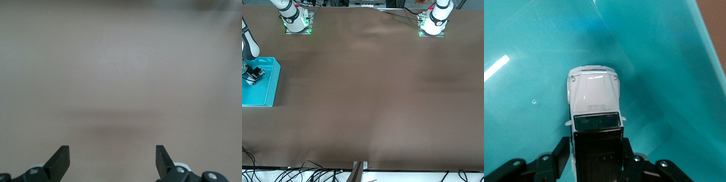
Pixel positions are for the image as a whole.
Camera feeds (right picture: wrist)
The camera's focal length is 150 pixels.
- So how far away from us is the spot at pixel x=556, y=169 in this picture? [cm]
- 12.0 centimeters
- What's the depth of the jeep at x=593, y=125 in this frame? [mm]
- 125 millimeters
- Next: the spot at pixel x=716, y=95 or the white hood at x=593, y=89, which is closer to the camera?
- the spot at pixel x=716, y=95
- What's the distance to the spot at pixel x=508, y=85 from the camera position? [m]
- 0.147 meters
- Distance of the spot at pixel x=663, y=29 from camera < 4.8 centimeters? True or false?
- false
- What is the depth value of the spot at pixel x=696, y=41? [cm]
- 8.0 centimeters
